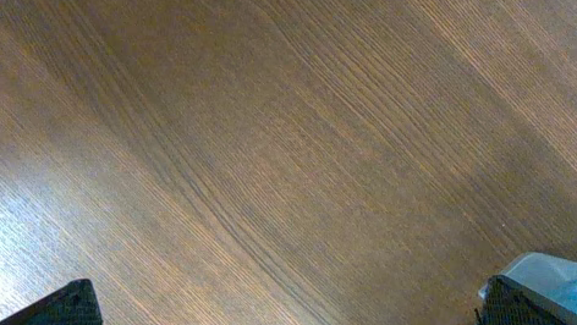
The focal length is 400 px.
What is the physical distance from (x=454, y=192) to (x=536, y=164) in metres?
0.080

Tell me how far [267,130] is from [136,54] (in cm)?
14.0

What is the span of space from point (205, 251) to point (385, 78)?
230mm

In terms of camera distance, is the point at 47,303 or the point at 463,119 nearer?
the point at 47,303

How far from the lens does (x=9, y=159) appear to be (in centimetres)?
37.3

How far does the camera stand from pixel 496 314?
0.089 metres

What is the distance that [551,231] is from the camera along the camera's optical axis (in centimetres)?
36.1

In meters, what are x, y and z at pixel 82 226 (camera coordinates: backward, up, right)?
(-0.374, -0.060, -0.193)

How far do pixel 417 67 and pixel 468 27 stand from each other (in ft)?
0.197

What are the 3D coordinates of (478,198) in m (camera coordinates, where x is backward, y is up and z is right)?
(-0.362, -0.033, 0.176)

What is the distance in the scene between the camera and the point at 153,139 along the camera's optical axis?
1.211ft

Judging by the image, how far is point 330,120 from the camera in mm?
364

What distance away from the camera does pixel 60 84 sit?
37.0 cm

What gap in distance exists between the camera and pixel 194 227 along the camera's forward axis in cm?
37.1

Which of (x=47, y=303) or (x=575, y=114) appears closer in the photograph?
(x=47, y=303)

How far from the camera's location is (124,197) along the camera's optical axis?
372mm

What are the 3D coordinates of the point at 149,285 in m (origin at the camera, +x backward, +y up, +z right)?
(-0.374, -0.115, -0.130)

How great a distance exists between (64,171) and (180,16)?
0.180 m

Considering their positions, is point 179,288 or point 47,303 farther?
point 179,288

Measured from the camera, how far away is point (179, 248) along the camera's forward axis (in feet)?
1.219

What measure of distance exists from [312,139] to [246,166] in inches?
2.58
